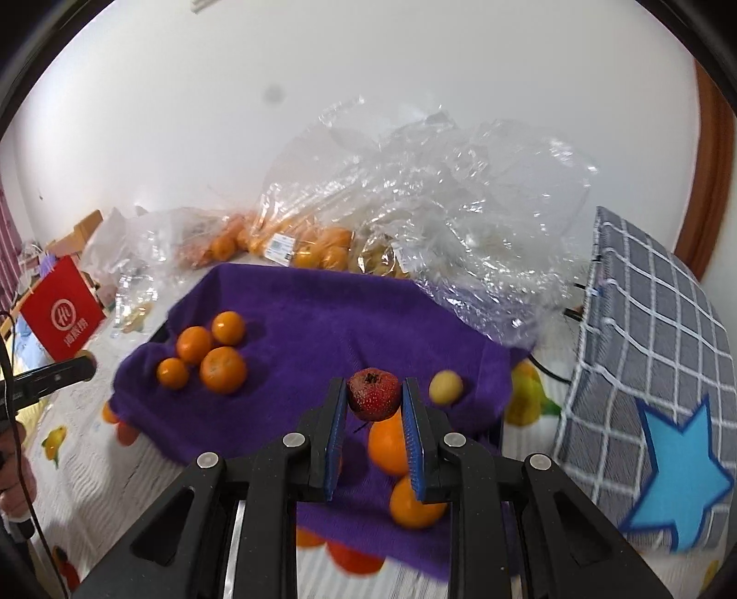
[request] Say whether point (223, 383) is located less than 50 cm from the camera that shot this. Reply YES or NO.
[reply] YES
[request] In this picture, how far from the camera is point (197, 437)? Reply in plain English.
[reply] Around 18.4 cm.
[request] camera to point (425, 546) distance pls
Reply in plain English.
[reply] Close to 10.4 cm.
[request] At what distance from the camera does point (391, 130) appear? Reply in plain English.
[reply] Approximately 32.0 cm.
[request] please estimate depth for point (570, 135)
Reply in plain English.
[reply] 25.3 cm or so.
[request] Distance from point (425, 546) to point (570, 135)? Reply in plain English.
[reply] ~45.1 cm
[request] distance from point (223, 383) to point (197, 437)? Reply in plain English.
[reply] Around 5.4 cm, point to point.
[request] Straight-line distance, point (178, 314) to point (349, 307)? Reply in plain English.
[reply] Somewhere around 19.4 cm.
